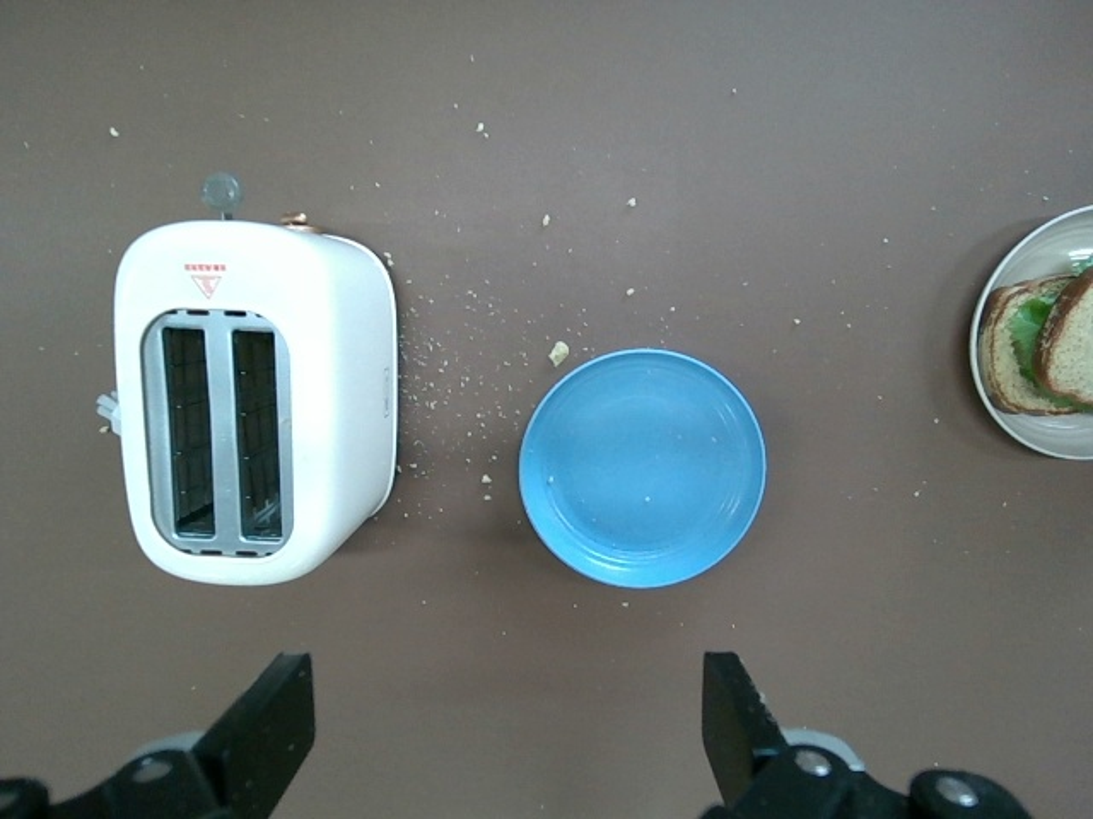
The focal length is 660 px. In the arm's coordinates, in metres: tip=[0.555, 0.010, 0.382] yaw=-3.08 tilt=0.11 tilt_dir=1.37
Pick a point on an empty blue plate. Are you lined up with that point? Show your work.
Empty blue plate: at (644, 466)
Going straight down, the gripper lands at: (552, 403)
Gap right in the picture: about 0.075 m
Gap up in the picture: about -0.057 m
Picture right, in the arm's axes = (cos(yaw), sin(yaw)) = (cos(-3.08), sin(-3.08)) = (-0.998, -0.062)
Picture up, in the arm's axes = (-sin(yaw), cos(yaw)) = (0.062, -0.998)
Move = gap right * picture right + gap up * picture up = 0.075 * (-0.998, -0.062) + (-0.057) * (0.062, -0.998) = (-0.078, 0.052) m
New position = tip + move = (0.555, 0.010) + (-0.078, 0.052) = (0.477, 0.062) m
Distance to move = sqrt((-0.078)^2 + 0.052^2) = 0.094 m
Lined up (within 0.02 m)? 0.094 >= 0.02, so no
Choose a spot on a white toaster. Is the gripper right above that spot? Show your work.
White toaster: at (258, 418)
Going straight down, the gripper lands at: (552, 403)
Gap right in the picture: about -0.182 m
Gap up in the picture: about 0.013 m (as if seen from straight overhead; perspective puts the point's pixel below the landing spot)
Picture right, in the arm's axes = (cos(yaw), sin(yaw)) = (cos(-3.08), sin(-3.08)) = (-0.998, -0.062)
Picture up, in the arm's axes = (-sin(yaw), cos(yaw)) = (0.062, -0.998)
Move = gap right * picture right + gap up * picture up = -0.182 * (-0.998, -0.062) + 0.013 * (0.062, -0.998) = (0.182, -0.002) m
New position = tip + move = (0.555, 0.010) + (0.182, -0.002) = (0.737, 0.008) m
Distance to move = sqrt(0.182^2 + (-0.002)^2) = 0.182 m
Lined up (within 0.02 m)? 0.182 >= 0.02, so no
